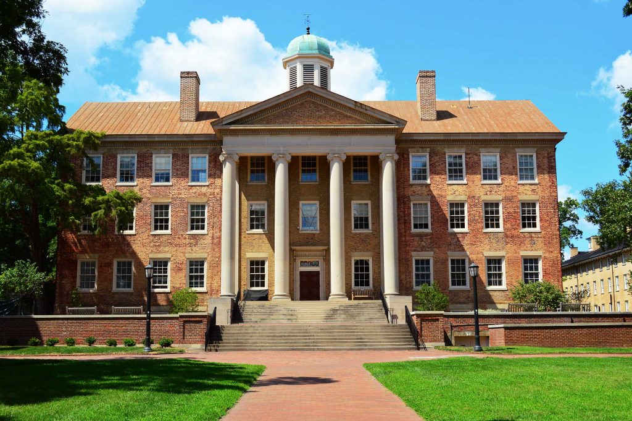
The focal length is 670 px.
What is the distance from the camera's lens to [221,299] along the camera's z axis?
34.4 m

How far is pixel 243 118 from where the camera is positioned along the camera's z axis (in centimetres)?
3947

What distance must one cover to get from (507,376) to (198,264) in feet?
92.0

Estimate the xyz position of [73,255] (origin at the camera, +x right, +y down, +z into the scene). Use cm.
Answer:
(-1461, 272, 4047)

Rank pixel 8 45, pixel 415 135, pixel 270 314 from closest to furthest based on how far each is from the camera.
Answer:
pixel 8 45
pixel 270 314
pixel 415 135

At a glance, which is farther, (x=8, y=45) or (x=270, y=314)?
(x=270, y=314)

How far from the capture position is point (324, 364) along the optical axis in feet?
70.2

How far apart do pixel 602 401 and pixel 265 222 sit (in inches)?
1215

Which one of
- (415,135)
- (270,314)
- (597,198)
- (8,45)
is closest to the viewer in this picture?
(8,45)

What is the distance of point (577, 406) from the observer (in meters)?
11.0

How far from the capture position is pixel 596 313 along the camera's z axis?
3014 centimetres

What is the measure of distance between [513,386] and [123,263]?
31.3 meters

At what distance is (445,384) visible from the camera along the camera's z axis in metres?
14.0

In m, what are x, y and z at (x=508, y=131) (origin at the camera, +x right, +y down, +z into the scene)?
(12.11, -4.98, 42.25)

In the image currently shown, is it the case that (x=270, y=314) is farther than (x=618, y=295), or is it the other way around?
(x=618, y=295)

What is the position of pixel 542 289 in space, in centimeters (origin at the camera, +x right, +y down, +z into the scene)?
(1279, 442, 3784)

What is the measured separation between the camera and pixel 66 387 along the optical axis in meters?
13.2

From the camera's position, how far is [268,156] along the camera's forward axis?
136ft

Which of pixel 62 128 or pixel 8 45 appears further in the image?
pixel 62 128

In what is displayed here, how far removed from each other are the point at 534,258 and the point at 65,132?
29.5m

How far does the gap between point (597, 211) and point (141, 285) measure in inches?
1741

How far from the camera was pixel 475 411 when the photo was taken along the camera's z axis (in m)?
10.7

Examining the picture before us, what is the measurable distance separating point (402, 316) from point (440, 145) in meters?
12.3
